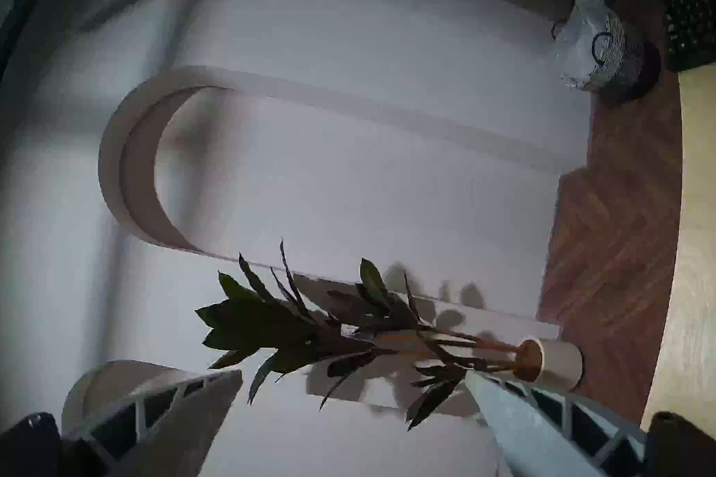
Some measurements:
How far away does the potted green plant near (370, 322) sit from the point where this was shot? 131.1cm.
